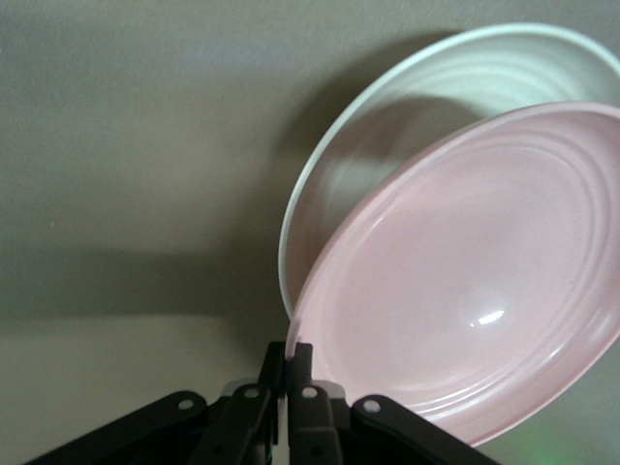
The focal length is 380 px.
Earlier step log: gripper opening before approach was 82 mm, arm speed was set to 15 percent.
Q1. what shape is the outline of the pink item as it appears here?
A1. It appears as an oval.

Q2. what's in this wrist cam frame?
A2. A black gripper is at the rim of a pink plate, with a pale whitish plate behind it and a plain greyish surface in the background.

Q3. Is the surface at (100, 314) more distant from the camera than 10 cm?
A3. yes

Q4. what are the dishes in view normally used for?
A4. They're normally used for serving or holding food.

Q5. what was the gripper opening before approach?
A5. The gripper opening was 82 mm.

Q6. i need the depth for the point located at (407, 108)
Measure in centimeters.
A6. 16.9

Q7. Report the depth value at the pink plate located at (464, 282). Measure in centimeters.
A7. 18.2

